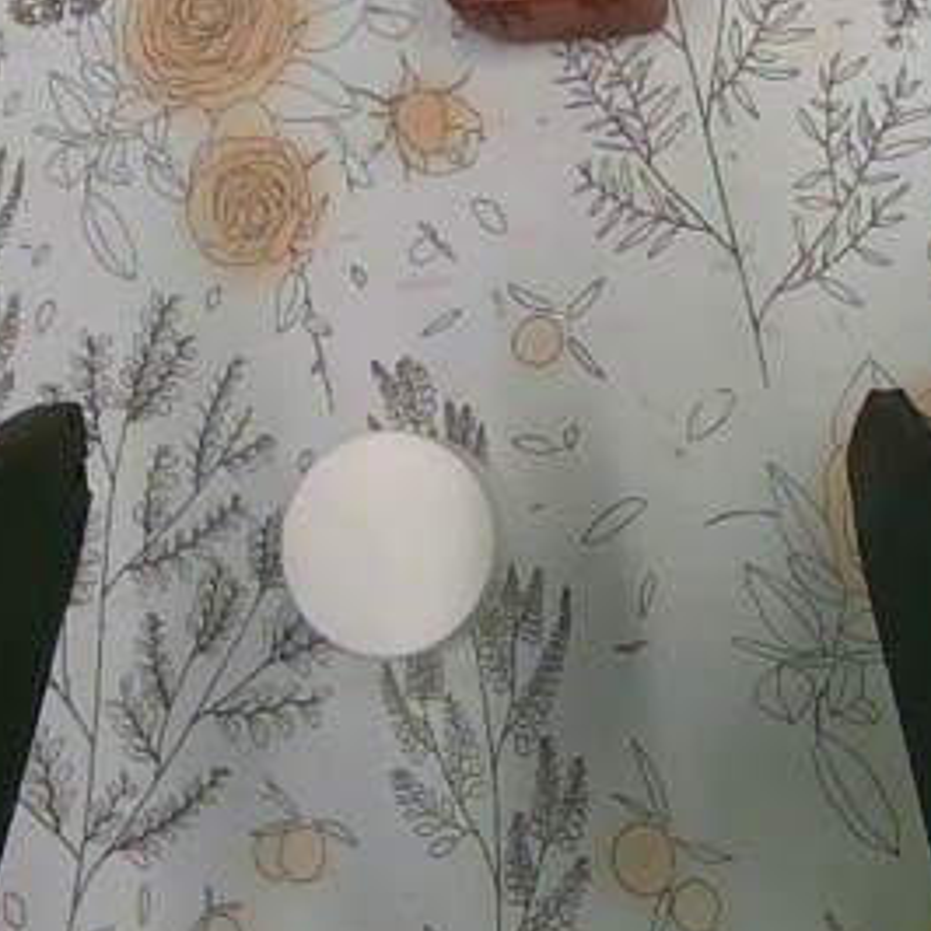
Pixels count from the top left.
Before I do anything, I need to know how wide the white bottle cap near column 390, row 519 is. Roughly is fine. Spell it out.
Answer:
Four centimetres
